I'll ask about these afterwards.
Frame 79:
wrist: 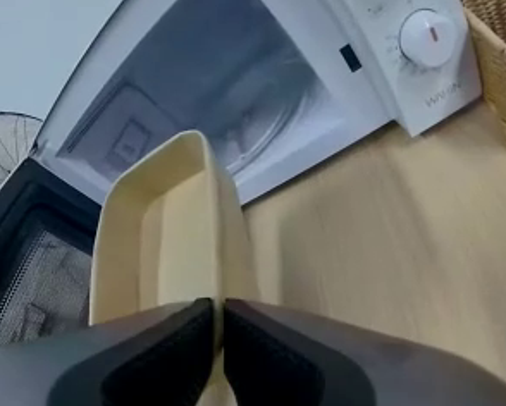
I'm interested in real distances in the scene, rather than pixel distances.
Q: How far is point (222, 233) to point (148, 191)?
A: Around 10.8 centimeters, point to point.
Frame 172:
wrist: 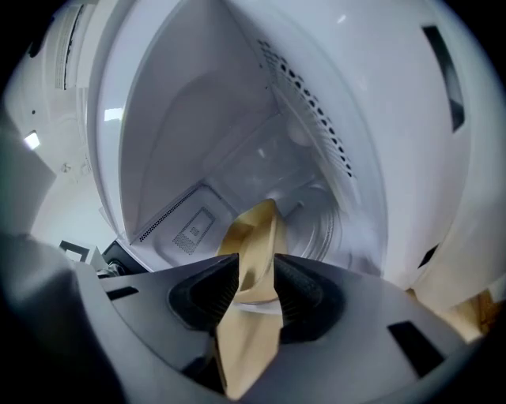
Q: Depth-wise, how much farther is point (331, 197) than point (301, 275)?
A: Estimated 13.1 centimeters.
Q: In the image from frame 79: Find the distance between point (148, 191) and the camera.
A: 21.1 centimeters.
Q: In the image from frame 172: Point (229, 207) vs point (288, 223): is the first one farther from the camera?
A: Yep.
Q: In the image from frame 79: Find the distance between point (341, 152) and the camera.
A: Approximately 30.8 centimeters.
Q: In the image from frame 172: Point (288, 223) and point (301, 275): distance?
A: Looks like 16.2 centimeters.
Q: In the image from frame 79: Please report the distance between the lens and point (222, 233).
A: The camera is 13.5 centimeters from point (222, 233).
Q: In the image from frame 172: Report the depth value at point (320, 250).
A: Looks like 14.0 centimeters.
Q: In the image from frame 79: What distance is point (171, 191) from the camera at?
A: The depth is 21.3 centimeters.
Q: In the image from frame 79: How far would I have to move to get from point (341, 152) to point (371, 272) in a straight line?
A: approx 15.1 centimeters
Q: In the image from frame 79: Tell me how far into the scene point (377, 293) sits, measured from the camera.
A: That's 20.5 centimeters.
